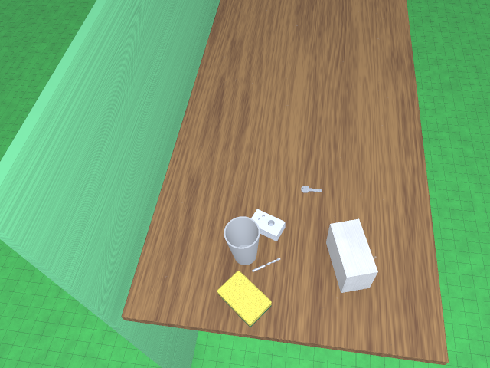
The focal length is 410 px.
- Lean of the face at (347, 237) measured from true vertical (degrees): 90°
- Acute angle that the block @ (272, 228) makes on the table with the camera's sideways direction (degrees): 30°
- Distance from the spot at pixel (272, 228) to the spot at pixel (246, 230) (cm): 7 centimeters
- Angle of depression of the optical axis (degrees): 56°
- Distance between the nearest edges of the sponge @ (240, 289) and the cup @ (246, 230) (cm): 2 centimeters
